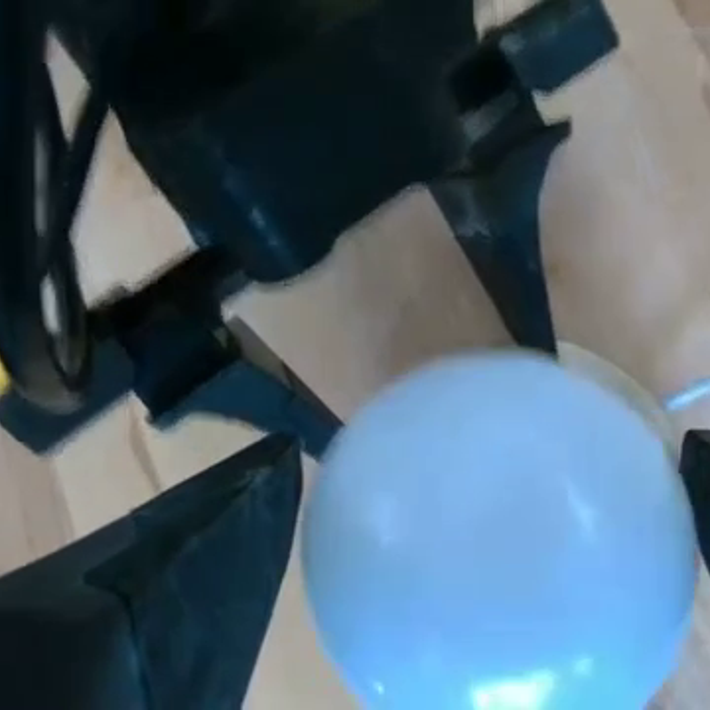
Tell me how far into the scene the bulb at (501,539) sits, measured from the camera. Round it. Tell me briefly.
That's 10cm.
